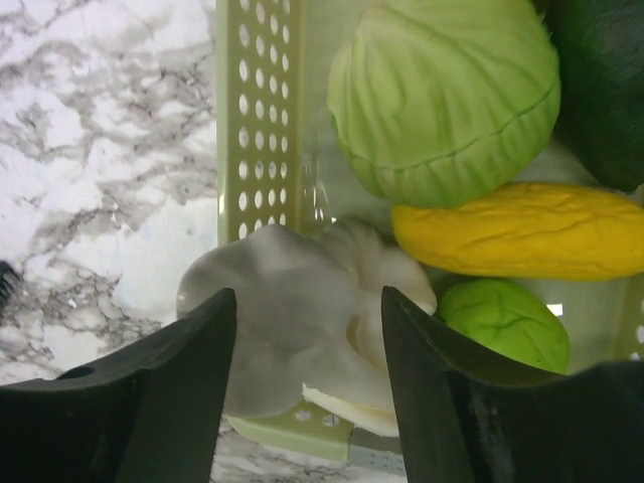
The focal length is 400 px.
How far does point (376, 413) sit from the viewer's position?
0.173 meters

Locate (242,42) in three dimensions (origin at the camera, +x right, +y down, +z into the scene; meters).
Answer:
(-0.037, -0.090, 0.176)

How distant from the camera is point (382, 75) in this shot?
148mm

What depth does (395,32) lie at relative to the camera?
14.7 centimetres

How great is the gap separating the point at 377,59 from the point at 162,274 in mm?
221

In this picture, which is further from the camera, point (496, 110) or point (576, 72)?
point (576, 72)

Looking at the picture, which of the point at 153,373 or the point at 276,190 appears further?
the point at 276,190

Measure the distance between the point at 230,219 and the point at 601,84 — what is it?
168 mm

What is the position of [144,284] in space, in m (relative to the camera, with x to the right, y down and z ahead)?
(-0.137, 0.031, 0.299)

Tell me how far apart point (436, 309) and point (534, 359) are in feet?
0.165

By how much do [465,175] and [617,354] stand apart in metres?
0.154

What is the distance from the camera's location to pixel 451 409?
0.067 m

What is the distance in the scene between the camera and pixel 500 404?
0.048 m

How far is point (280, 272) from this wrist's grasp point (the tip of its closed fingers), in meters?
0.018

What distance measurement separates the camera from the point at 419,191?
161 millimetres

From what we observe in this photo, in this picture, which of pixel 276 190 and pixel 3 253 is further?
pixel 3 253

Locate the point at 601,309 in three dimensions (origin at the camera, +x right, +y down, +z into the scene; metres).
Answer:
(0.154, 0.037, 0.217)

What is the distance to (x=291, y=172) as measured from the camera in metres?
0.240

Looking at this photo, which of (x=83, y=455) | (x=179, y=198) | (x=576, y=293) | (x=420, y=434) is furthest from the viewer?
(x=179, y=198)

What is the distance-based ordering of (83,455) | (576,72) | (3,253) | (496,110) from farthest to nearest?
1. (3,253)
2. (576,72)
3. (496,110)
4. (83,455)

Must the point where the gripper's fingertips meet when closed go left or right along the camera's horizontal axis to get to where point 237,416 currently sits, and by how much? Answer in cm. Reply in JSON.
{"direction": "left", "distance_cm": 2.6}

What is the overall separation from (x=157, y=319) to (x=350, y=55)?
0.238 m

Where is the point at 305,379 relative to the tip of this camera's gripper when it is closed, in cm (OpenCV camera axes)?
(-0.2, 3.4, 0.6)

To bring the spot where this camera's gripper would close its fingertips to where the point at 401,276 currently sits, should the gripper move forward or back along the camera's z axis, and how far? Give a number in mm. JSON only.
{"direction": "forward", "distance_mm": 61}

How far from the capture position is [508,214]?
0.185 metres

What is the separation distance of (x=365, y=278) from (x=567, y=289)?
11.8cm

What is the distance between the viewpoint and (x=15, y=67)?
297 millimetres
